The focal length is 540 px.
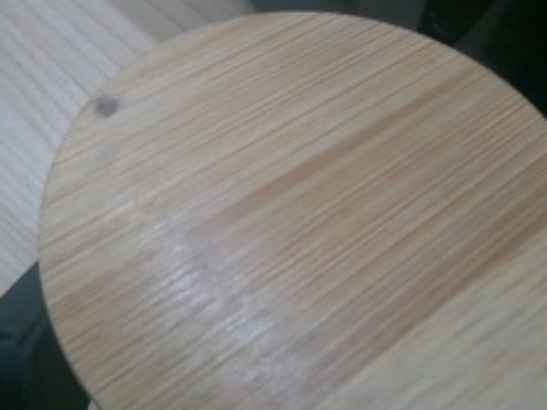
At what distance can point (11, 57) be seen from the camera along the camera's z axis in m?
0.17

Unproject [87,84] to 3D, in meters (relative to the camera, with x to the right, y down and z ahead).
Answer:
(-0.059, -0.038, 0.166)

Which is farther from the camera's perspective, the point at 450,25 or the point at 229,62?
the point at 450,25

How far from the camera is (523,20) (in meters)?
0.11

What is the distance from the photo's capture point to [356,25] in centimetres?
7.1

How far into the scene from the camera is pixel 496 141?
64 mm

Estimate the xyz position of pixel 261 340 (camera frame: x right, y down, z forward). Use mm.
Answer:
(-1, 13, 49)

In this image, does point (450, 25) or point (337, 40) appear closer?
point (337, 40)

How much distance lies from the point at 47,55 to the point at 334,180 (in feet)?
0.48

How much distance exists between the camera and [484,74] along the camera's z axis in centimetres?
6.9

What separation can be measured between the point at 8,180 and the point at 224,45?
10.5cm

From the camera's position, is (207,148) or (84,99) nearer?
(207,148)

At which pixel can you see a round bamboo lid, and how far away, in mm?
[332,261], 54 mm

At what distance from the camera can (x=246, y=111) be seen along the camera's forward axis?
2.46 inches

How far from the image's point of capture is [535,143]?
6.4 cm

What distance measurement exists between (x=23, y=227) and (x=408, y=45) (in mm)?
111

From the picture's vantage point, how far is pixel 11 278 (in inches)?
5.14
